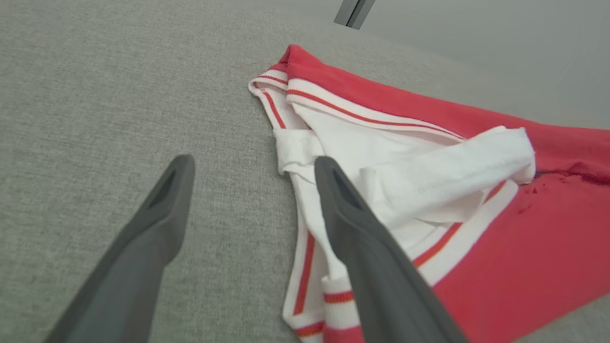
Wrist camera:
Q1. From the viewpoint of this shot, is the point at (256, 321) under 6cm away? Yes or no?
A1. no

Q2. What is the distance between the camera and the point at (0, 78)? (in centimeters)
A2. The depth is 14.4cm.

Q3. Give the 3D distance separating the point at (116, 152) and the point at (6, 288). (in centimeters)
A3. That's roughly 6.9cm.

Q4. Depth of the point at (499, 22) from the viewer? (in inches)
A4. Roughly 28.1in from the viewpoint.

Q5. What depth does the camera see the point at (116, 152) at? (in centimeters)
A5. I'd say 14.5cm.

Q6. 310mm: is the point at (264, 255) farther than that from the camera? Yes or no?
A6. no

